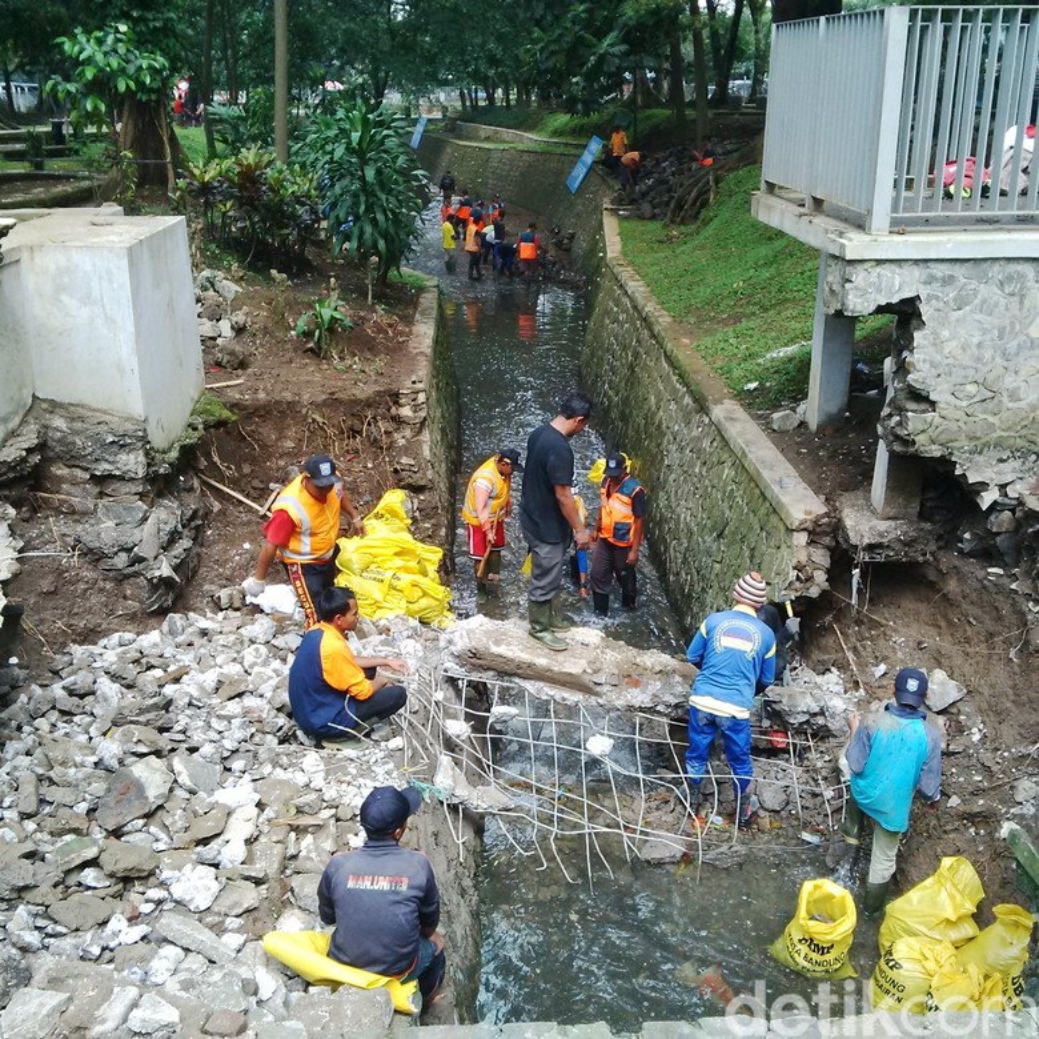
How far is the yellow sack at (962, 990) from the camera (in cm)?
497.7
